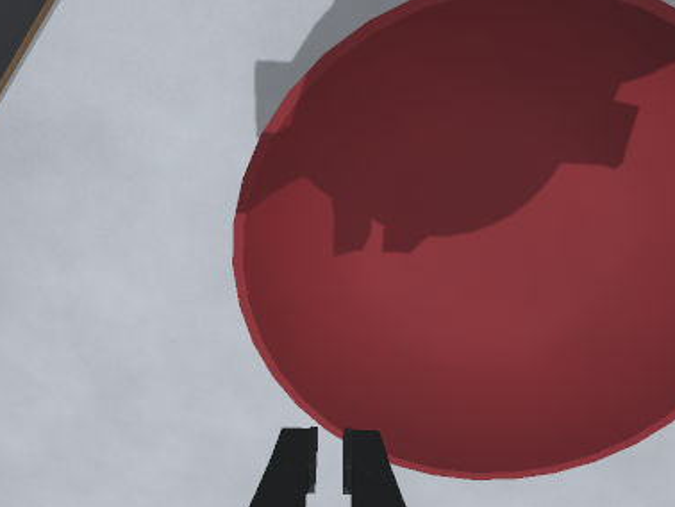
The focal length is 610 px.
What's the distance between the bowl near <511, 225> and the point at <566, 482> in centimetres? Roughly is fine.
About 11 centimeters.
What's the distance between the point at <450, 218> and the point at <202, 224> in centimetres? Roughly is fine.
About 8 centimeters.
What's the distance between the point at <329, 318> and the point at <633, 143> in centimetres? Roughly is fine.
About 10 centimeters.
